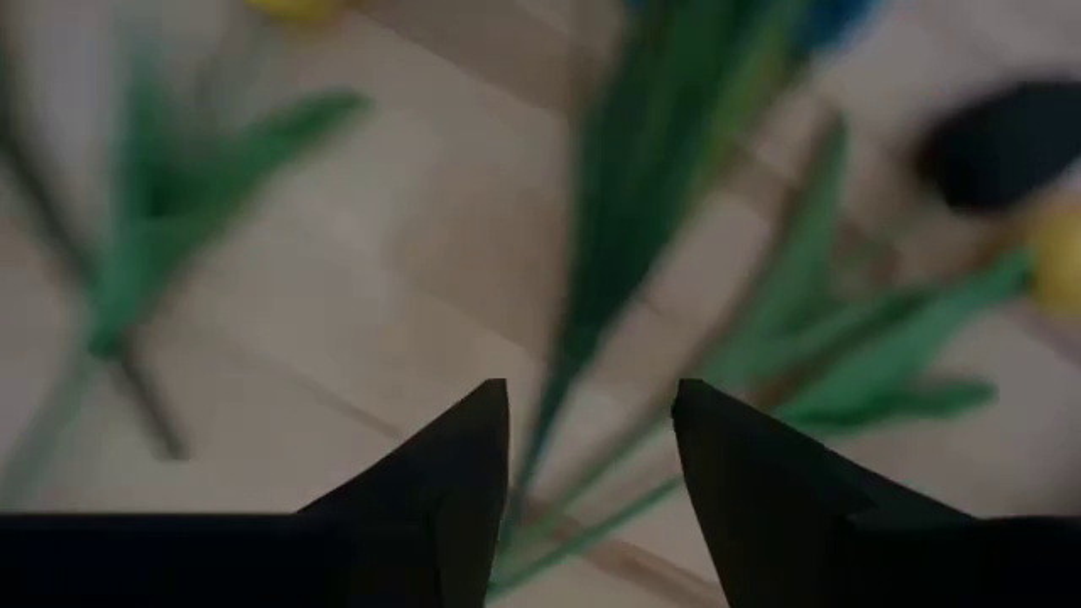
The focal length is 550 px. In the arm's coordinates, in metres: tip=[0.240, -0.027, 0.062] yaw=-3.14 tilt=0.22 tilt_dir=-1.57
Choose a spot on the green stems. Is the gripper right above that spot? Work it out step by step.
Green stems: pixel (642, 220)
Spot straight below the gripper: (578, 332)
Offset right in the picture ≈ 0.020 m
Offset up in the picture ≈ 0.037 m
Picture right, in the arm's axes = (cos(yaw), sin(yaw)) = (cos(-3.14), sin(-3.14)) = (-1.000, -0.002)
Picture up, in the arm's axes = (-sin(yaw), cos(yaw)) = (0.002, -1.000)
Move = offset right × picture right + offset up × picture up = 0.020 × (-1.000, -0.002) + 0.037 × (0.002, -1.000) = (-0.020, -0.037) m
New position = tip + move = (0.240, -0.027) + (-0.020, -0.037) = (0.220, -0.064) m
Length of the move = √((-0.020)² + (-0.037)²) = 0.042 m
Lined up (within 0.02 m)? 0.042 ≥ 0.02, so no
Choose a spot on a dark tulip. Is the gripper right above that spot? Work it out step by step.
Dark tulip: pixel (1014, 144)
Spot straight below the gripper: (578, 332)
Offset right in the picture ≈ 0.134 m
Offset up in the picture ≈ 0.061 m
Picture right, in the arm's axes = (cos(yaw), sin(yaw)) = (cos(-3.14), sin(-3.14)) = (-1.000, -0.002)
Picture up, in the arm's axes = (-sin(yaw), cos(yaw)) = (0.002, -1.000)
Move = offset right × picture right + offset up × picture up = 0.134 × (-1.000, -0.002) + 0.061 × (0.002, -1.000) = (-0.134, -0.061) m
New position = tip + move = (0.240, -0.027) + (-0.134, -0.061) = (0.106, -0.088) m
Length of the move = √((-0.134)² + (-0.061)²) = 0.147 m
Lined up (within 0.02 m)? 0.147 ≥ 0.02, so no
